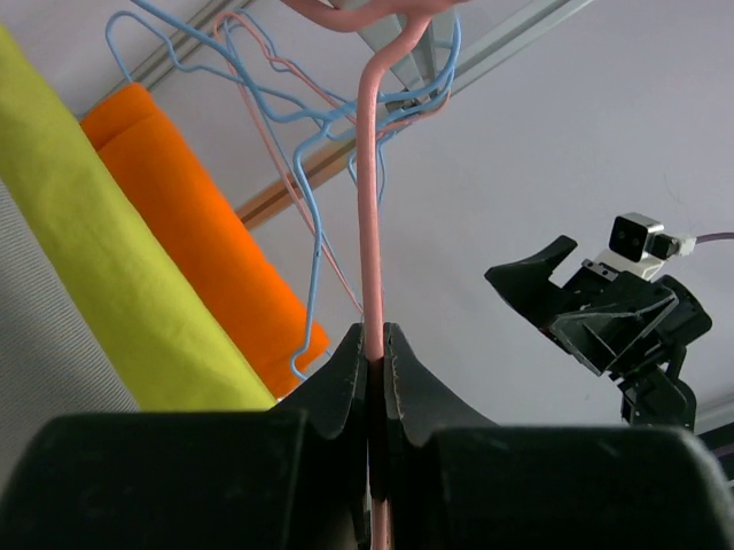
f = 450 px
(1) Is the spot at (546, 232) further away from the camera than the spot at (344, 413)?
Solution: Yes.
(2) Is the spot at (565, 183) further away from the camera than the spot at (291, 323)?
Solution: Yes.
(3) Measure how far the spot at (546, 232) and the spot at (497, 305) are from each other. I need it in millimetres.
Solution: 152mm.
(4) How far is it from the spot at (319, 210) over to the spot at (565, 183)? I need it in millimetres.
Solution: 412mm.
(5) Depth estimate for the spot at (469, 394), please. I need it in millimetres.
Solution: 860mm.
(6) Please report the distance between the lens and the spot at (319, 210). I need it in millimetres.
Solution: 788mm.
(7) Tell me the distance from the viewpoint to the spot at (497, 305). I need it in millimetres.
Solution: 798mm.
